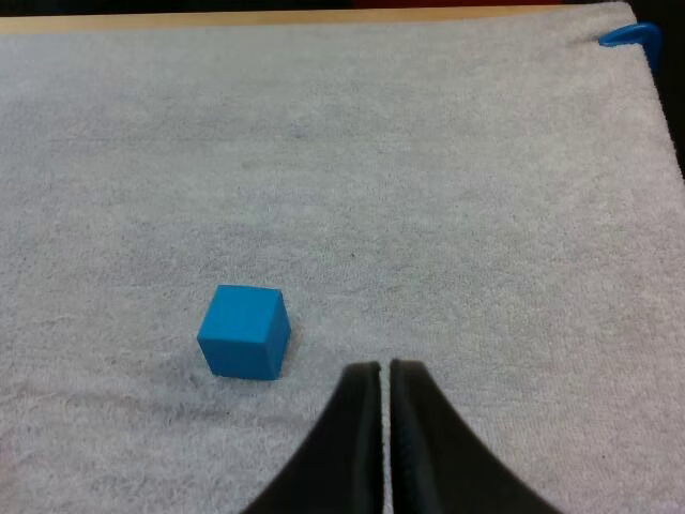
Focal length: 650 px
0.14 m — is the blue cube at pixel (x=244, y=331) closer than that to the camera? no
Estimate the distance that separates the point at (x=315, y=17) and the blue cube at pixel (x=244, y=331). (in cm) It's about 43.6 cm.
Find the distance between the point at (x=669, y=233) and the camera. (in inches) Depth: 16.8 in.
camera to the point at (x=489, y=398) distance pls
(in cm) Roughly 35.4 cm from the viewpoint.
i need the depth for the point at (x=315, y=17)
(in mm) It's about 675 mm away.
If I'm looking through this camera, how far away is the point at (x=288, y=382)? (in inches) I'd say 14.7 in.
